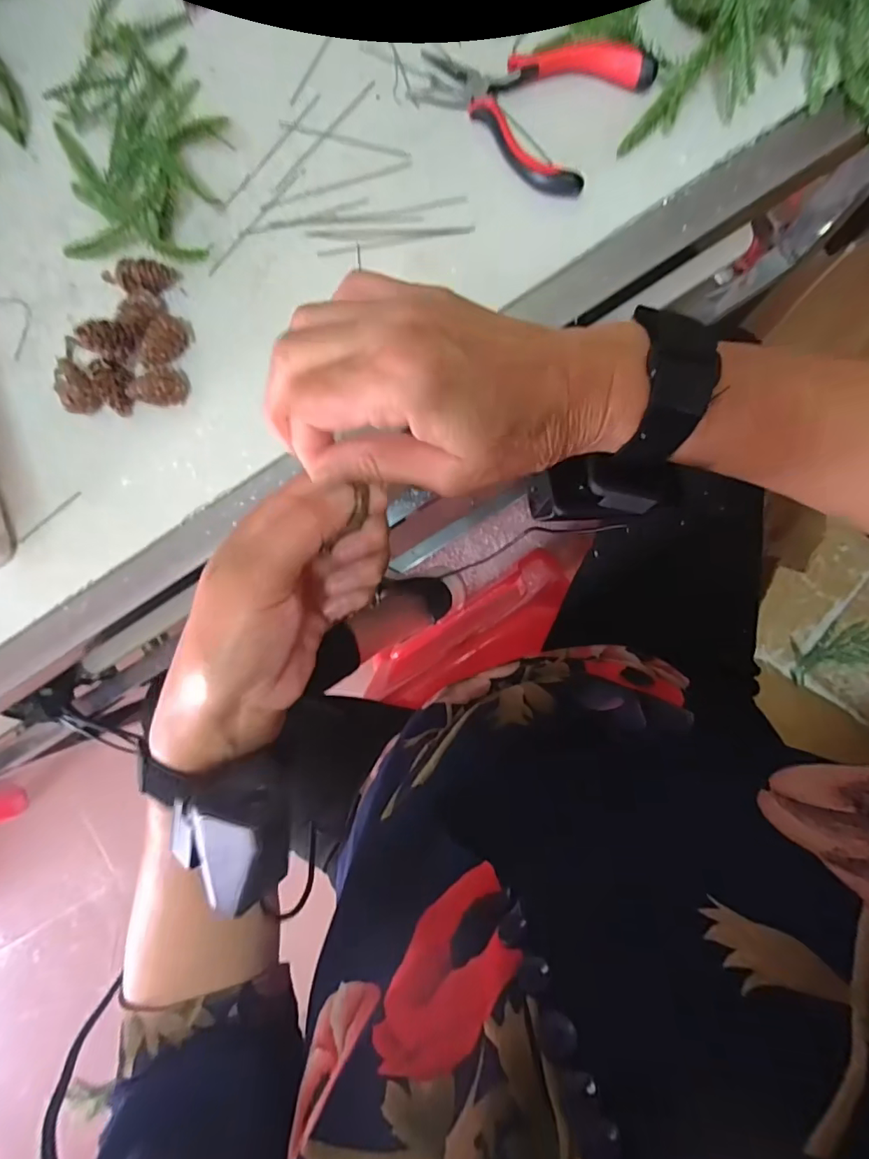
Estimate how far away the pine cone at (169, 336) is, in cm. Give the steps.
Edges: (142, 339), (192, 339)
Actual size across the view: about 3.2 cm
Size in pixels = 192 - 142 = 50 px
Focal length: about 530 px
Depth = focal length * actual size / size in pixels = 530 * 3.2 / 50 = 33.9 cm
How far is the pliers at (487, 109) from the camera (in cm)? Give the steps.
Edges: (411, 91), (647, 91)
Actual size across the view: about 14.2 cm
Size in pixels = 647 - 411 = 236 px
Depth = focal length * actual size / size in pixels = 530 * 14.2 / 236 = 31.9 cm
